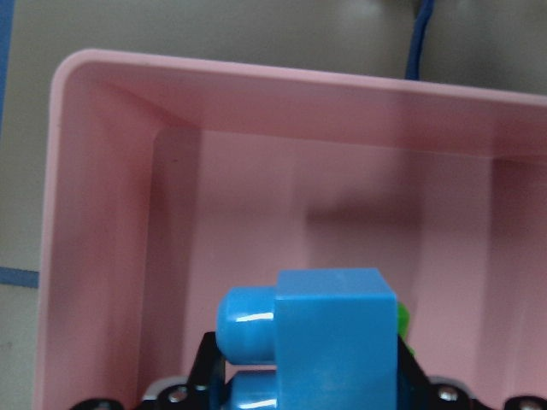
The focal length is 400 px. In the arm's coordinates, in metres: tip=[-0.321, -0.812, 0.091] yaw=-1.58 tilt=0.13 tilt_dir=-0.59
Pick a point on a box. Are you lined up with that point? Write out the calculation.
Box: at (202, 178)
Spot straight below the gripper: (306, 348)
Error right in the image ≈ -0.051 m
Error up in the image ≈ 0.075 m
Image right, in the arm's axes = (cos(yaw), sin(yaw)) = (cos(-1.58), sin(-1.58)) = (-0.009, -1.000)
Image up, in the arm's axes = (-sin(yaw), cos(yaw)) = (1.000, -0.009)
Move = error right × image right + error up × image up = -0.051 × (-0.009, -1.000) + 0.075 × (1.000, -0.009) = (0.075, 0.050) m
New position = tip + move = (-0.321, -0.812) + (0.075, 0.050) = (-0.246, -0.762) m
Length of the move = √(0.075² + 0.050²) = 0.090 m
Lined up (within 0.02 m)? 0.090 ≥ 0.02, so no
